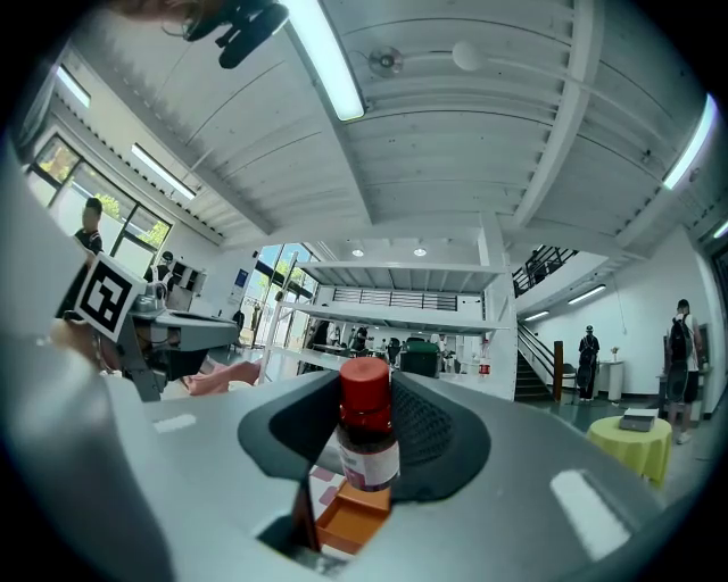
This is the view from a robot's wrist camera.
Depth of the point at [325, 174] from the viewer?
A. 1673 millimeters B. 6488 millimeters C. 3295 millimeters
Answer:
A
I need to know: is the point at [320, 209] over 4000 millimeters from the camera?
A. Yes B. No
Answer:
B
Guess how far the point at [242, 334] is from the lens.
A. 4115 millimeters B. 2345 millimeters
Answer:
A
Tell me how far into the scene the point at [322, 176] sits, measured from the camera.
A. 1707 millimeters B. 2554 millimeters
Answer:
A
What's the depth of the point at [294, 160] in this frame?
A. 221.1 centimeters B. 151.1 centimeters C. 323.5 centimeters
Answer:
B
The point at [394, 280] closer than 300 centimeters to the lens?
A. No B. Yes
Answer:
B
